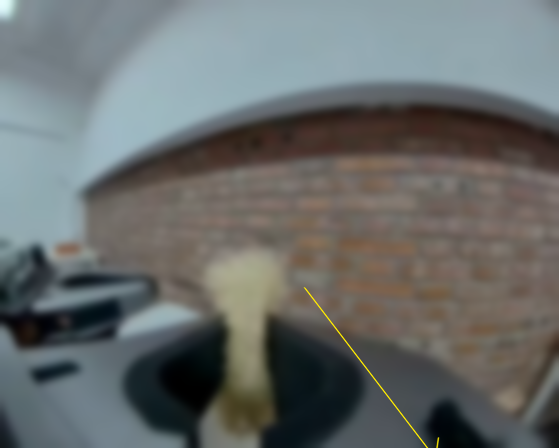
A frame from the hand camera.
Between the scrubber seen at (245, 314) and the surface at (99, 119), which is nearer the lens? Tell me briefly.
Pretty sure it's the scrubber seen at (245, 314).
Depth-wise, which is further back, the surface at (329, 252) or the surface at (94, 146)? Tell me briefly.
The more distant is the surface at (94, 146).
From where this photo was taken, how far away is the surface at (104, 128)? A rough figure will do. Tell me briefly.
Somewhere near 955 mm.
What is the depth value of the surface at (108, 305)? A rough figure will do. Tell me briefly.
Around 91 mm.
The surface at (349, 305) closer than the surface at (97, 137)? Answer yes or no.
Yes.
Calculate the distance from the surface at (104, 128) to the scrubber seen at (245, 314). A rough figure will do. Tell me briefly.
Around 1894 mm.
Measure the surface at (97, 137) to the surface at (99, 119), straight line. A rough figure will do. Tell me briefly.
Roughly 304 mm in a straight line.
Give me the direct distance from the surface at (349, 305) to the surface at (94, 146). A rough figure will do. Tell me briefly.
My estimate is 2248 mm.
